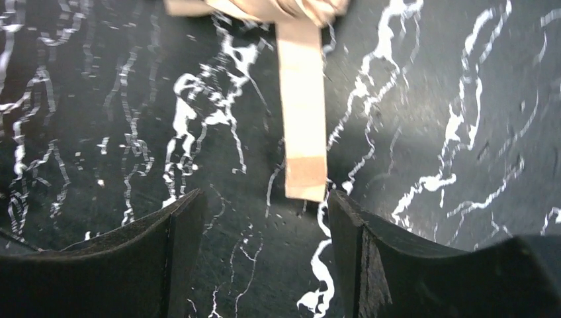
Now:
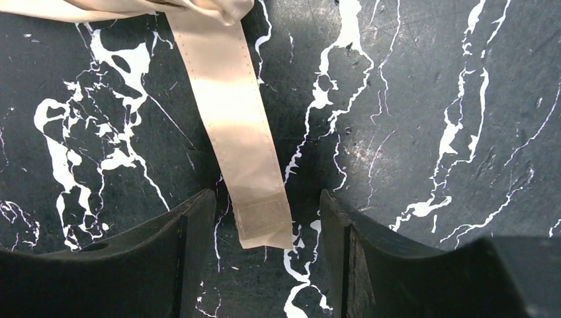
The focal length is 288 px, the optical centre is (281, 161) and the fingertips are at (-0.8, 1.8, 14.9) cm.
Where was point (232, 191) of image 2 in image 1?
[289, 148]
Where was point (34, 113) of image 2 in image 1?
[176, 82]
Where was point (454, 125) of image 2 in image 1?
[456, 116]
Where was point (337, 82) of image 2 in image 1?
[374, 80]
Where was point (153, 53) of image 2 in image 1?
[259, 52]
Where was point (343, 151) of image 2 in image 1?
[373, 128]
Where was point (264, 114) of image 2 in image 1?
[323, 94]
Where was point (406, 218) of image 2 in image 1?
[419, 189]
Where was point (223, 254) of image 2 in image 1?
[272, 201]
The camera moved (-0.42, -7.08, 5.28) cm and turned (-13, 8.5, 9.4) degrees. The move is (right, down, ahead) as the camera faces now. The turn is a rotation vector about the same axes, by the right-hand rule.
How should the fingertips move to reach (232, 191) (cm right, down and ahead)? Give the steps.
Match in image 1: (289, 148)
Lens distortion: small
Without the rotation = (289, 148) rotated by (13, -8.5, -9.4) degrees = (238, 83)
Parallax in y = 83 - 191 = -108 px
Pixels from centre = 83 - 161 = -78 px
Depth = (focal length * move down - pixels from centre * move ahead) / parallax = (288 * (-7.08) - (-78) * 5.28) / (-108) = (-2039.04 - (-411.84)) / (-108) = -1627.2 / (-108) = 15.1 cm
Right of the camera = (x - centre x) * depth / focal length = (232 - 281) * 15.1 / 288 = -2.6 cm
Down from the camera = (y - centre y) * depth / focal length = (191 - 161) * 15.1 / 288 = 1.6 cm
Offset = (right, down, depth) - fingertips = (-2.6, 1.6, 15.1) - (-0.8, 1.8, 14.9) = (-1.8, -0.2, 0.2) cm
Would closing now pinch that exact spot? yes
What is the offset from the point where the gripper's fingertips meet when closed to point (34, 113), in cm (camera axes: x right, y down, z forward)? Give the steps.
Match in image 1: (176, 82)
Lens distortion: small
Without the rotation = (176, 82) rotated by (13, -8.5, -9.4) degrees = (92, 23)
Parallax in y = 23 - 113 = -90 px
Pixels from centre = 23 - 161 = -138 px
Depth = (focal length * move down - pixels from centre * move ahead) / parallax = (288 * (-7.08) - (-138) * 5.28) / (-90) = (-2039.04 - (-728.64)) / (-90) = -1310.4 / (-90) = 14.6 cm
Right of the camera ~ -12.7 cm
Down from the camera ~ -2.5 cm
Offset = (right, down, depth) - fingertips = (-12.7, -2.5, 14.6) - (-0.8, 1.8, 14.9) = (-11.9, -4.3, -0.3) cm
Would closing now pinch that exact spot? no
